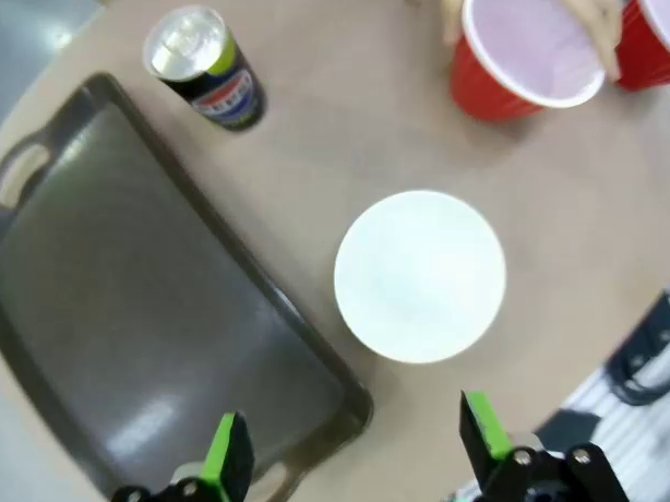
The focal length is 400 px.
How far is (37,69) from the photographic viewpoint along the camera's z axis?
1112 millimetres

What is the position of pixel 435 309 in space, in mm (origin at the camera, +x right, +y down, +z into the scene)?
(66, 38, 253)

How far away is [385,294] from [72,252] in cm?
28.3

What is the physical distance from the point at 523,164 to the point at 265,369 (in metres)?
0.266

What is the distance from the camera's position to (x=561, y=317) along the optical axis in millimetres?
291

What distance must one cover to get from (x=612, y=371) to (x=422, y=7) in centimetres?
49.2

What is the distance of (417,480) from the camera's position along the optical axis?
0.300 meters

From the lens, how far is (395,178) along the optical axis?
29.7 centimetres

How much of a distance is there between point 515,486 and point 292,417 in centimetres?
25.3

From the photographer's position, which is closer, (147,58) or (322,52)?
(147,58)

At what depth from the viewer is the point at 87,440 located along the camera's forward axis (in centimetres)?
31.5

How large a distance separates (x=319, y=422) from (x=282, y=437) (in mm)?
35

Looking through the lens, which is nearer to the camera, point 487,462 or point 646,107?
point 487,462

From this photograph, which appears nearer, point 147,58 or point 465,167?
point 147,58

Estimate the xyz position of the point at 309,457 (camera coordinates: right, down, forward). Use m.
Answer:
(-0.021, 0.166, 0.288)

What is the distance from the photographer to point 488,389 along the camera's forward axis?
0.295 metres

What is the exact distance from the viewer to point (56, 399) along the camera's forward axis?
315 millimetres

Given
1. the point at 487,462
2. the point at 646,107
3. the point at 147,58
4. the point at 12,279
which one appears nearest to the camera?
the point at 487,462

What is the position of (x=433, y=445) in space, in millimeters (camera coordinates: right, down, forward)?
(83, 164, 299)

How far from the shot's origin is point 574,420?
418 millimetres

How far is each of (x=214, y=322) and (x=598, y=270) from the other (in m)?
0.327

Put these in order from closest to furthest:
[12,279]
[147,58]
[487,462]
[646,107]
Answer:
[487,462] → [147,58] → [646,107] → [12,279]

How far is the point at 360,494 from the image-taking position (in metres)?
0.303
